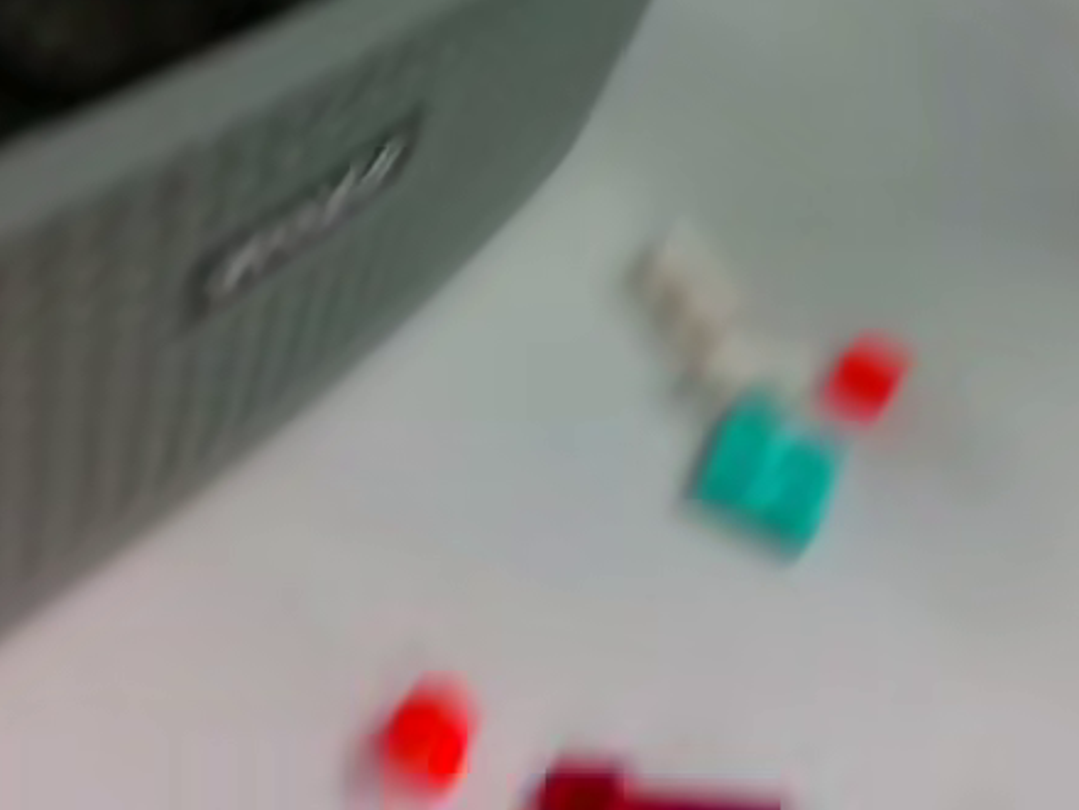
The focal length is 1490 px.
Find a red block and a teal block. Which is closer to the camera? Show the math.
Red block: at (864, 378), depth ≈ 41.9 cm
Teal block: at (767, 475), depth ≈ 37.9 cm
Comparison: 37.9 < 41.9
Closer: teal block
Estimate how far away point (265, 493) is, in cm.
33.9
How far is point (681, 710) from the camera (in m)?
0.34
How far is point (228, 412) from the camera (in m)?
0.29
